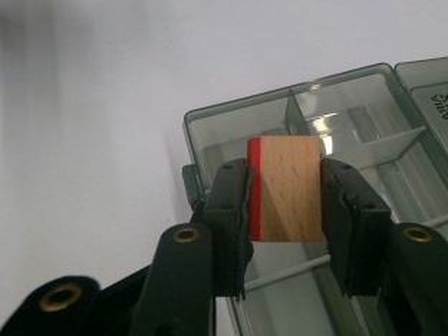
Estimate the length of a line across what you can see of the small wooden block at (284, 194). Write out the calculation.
True span ≈ 3.1 cm
Endpoints: (284, 135), (284, 241)
Span in the image = 241 − 135 = 106 px
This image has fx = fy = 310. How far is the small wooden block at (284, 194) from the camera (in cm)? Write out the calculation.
Depth = focal length × true span ÷ span in the image = 310 × 3.1 ÷ 106 = 9.1 cm
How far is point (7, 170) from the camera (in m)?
0.21
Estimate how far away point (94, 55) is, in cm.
24.6
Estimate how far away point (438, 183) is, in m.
0.20
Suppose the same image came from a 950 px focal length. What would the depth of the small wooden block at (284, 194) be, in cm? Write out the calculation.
Depth = focal length × true span ÷ span in the image = 950 × 3.1 ÷ 106 = 27.8 cm
